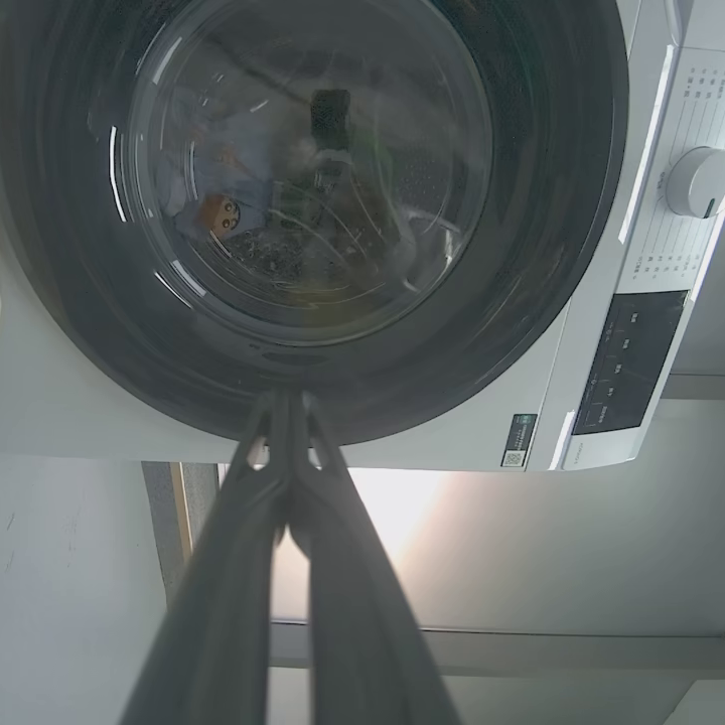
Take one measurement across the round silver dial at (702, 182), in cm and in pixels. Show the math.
Actual size ≈ 6.3 cm
Edge pixels: (696, 216), (710, 147)
Apparent size = √((710 − 696)² + (216 − 147)²) = 70 px
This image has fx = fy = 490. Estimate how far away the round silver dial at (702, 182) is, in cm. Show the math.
Distance from the camera = focal length × actual size / apparent size = 490 × 6.3 / 70 = 44.1 cm
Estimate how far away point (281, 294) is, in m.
0.48
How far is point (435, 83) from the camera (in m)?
0.41
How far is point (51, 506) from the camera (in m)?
0.96
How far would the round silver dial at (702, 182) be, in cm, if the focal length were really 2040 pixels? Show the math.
Distance from the camera = focal length × actual size / apparent size = 2040 × 6.3 / 70 = 183.6 cm
